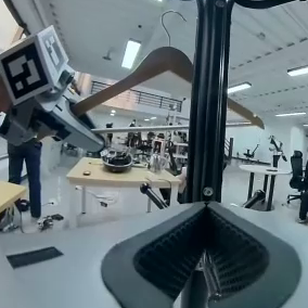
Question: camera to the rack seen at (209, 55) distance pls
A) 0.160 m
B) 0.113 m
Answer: A

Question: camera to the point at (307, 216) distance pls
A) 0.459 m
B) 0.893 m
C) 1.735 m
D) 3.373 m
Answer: C

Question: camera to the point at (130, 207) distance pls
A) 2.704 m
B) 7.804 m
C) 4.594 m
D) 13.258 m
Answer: A

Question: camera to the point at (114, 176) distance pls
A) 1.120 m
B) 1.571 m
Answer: B

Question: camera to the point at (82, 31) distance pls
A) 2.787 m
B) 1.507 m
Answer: A

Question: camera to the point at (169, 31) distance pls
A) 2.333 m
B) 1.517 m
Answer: A

